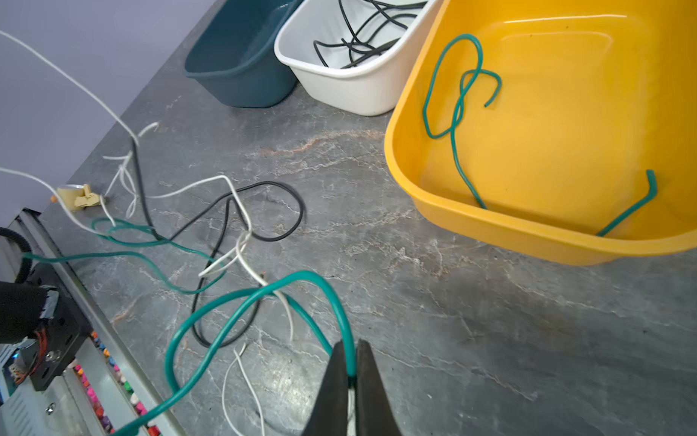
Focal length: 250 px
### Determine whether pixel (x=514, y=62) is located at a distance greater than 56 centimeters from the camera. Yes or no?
no

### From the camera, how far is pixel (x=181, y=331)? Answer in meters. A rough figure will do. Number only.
0.22

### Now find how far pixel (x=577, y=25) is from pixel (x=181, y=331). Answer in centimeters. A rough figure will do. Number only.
43

